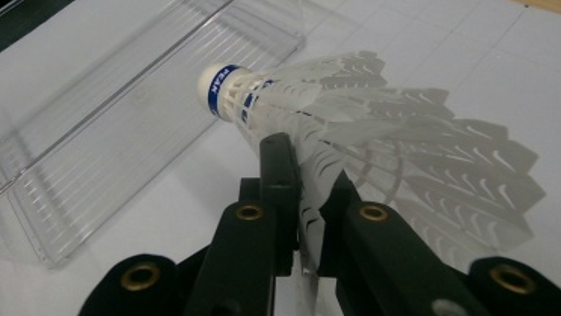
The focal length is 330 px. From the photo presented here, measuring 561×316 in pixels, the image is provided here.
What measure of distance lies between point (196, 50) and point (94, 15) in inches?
6.00

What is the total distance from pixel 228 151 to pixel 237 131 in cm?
1.7

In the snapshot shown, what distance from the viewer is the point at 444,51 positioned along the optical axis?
0.241m

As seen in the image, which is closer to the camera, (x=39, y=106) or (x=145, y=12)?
(x=39, y=106)

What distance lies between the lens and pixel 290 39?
0.896ft

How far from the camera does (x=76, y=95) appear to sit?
0.285 metres

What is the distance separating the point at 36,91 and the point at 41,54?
54mm

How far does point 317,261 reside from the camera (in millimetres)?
82

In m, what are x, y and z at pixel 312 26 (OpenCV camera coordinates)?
(0.027, -0.112, 0.277)

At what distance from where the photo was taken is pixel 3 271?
0.705 feet

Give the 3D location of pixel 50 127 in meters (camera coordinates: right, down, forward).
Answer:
(-0.198, -0.027, 0.272)

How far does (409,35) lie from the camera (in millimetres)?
254

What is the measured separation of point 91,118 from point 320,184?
135 millimetres

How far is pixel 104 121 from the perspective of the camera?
264mm

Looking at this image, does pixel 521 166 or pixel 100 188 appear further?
pixel 100 188

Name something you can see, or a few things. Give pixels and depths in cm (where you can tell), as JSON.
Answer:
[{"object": "shuttlecock", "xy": [309, 109]}, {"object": "tray", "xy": [134, 109], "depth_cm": 26.4}]

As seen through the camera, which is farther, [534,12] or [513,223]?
[534,12]

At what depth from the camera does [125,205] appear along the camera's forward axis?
0.224 m
